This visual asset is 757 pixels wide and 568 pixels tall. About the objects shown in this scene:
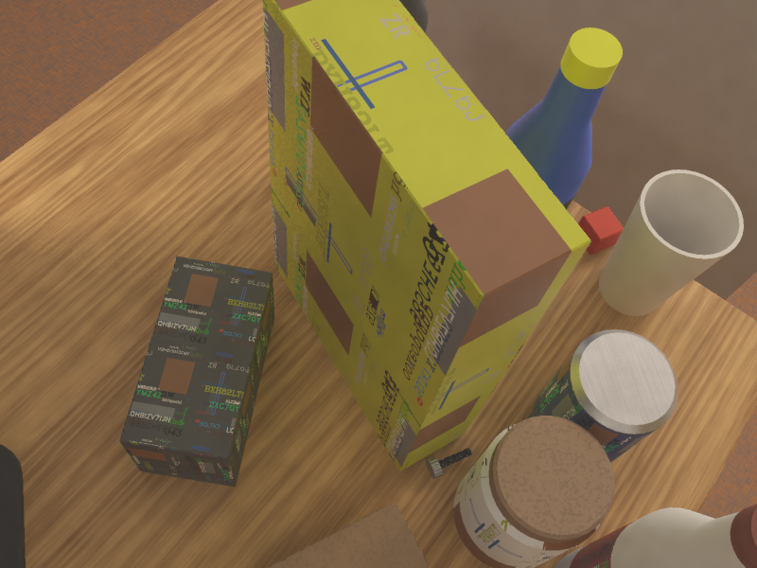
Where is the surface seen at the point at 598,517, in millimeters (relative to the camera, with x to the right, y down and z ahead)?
(121, 128, 426)

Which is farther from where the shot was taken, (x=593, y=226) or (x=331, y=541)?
(x=593, y=226)

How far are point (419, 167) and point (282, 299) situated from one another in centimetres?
28.9

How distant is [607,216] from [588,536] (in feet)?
0.930

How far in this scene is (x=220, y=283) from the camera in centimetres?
51.5

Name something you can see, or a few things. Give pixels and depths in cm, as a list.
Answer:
- box (403, 218): 33.8 cm
- jar (534, 493): 42.8 cm

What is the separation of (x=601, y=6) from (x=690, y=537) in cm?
70.3

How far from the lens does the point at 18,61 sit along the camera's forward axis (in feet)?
5.557

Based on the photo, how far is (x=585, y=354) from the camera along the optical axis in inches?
18.19

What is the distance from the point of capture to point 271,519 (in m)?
0.518

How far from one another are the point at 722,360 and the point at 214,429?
1.299 feet

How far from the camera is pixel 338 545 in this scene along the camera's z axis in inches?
18.68

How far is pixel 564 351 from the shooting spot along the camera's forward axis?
59.7 cm

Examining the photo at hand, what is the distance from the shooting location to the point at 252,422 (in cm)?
54.8

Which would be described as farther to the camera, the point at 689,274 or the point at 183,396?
the point at 689,274

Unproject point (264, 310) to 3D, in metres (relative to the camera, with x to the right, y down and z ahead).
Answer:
(-0.076, 0.018, 0.516)

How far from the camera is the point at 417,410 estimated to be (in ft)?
1.444

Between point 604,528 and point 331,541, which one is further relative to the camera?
point 604,528
